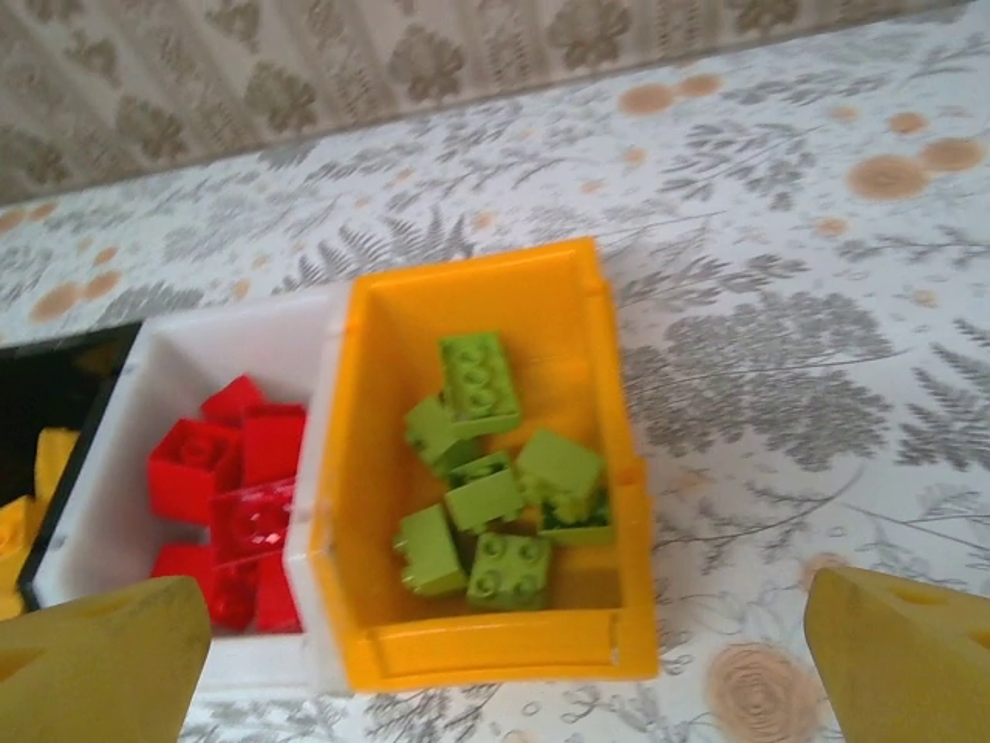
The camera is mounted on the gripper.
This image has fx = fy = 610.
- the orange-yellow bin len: 17.6 cm.
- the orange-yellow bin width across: 12.0 cm.
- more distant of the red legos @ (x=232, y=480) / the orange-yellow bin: The red legos.
